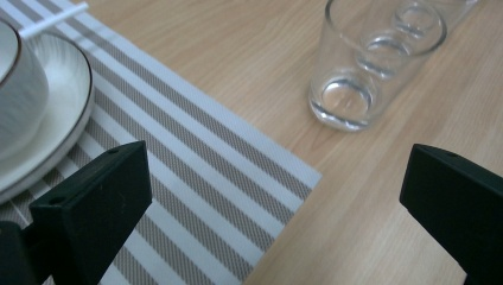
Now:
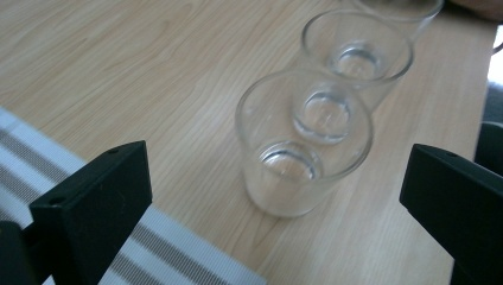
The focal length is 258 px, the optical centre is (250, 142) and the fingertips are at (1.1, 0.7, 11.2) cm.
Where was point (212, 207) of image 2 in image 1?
[277, 115]
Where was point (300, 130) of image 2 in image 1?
[361, 65]
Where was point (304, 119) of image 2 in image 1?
[367, 55]
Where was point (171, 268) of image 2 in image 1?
[239, 154]
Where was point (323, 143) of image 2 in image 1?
[380, 78]
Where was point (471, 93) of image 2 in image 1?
out of view
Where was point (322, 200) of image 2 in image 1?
[377, 123]
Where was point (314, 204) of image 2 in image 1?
[370, 125]
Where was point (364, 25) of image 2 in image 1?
out of view
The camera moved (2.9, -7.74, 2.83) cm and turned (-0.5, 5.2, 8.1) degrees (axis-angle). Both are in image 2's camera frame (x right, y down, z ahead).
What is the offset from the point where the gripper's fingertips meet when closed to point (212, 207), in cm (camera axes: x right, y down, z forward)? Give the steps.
In image 1: (277, 115)
Lens distortion: small
Corrected for the turn = (277, 115) rotated by (0.5, -5.2, -8.1) degrees = (249, 111)
Shift in y = 111 - 207 = -96 px
Pixels from centre = 111 - 142 = -31 px
Depth = (focal length * move down - pixels from centre * move ahead) / shift = (258 * (-7.74) - (-31) * 2.83) / (-96) = (-1996.92 - (-87.73)) / (-96) = -1909.19 / (-96) = 19.9 cm
Right of the camera = (x - centre x) * depth / focal length = (212 - 250) * 19.9 / 258 = -2.9 cm
Down from the camera = (y - centre y) * depth / focal length = (207 - 142) * 19.9 / 258 = 5.0 cm
Offset = (right, down, depth) - fingertips = (-2.9, 5.0, 19.9) - (1.1, 0.7, 11.2) = (-4.0, 4.3, 8.7) cm
Between the fingers? no
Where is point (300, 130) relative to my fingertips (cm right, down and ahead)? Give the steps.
In image 1: (361, 65)
Lens distortion: small
Corrected for the turn = (361, 65) rotated by (0.5, -5.2, -8.1) degrees = (323, 52)
Shift in y = 52 - 130 = -78 px
Pixels from centre = 52 - 142 = -90 px
Depth = (focal length * move down - pixels from centre * move ahead) / shift = (258 * (-7.74) - (-90) * 2.83) / (-78) = (-1996.92 - (-254.7)) / (-78) = -1742.22 / (-78) = 22.3 cm
Right of the camera = (x - centre x) * depth / focal length = (300 - 250) * 22.3 / 258 = 4.3 cm
Down from the camera = (y - centre y) * depth / focal length = (130 - 142) * 22.3 / 258 = -1.0 cm
Offset = (right, down, depth) - fingertips = (4.3, -1.0, 22.3) - (1.1, 0.7, 11.2) = (3.2, -1.7, 11.1) cm
Between the fingers? no
